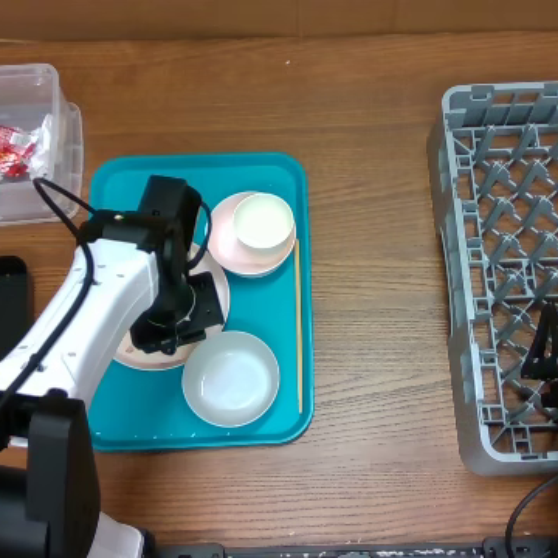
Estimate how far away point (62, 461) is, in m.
0.430
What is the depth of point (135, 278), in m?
0.567
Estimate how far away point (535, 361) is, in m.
0.726
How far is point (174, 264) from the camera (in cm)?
62.8
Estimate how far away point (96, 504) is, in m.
0.491
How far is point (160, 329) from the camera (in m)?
0.756
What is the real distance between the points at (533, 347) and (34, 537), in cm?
50.3
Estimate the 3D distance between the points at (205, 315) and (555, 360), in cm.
36.3
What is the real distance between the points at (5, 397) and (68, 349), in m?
0.052
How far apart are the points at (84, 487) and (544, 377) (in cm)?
44.7
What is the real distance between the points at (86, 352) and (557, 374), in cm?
44.4
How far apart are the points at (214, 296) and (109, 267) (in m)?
0.229
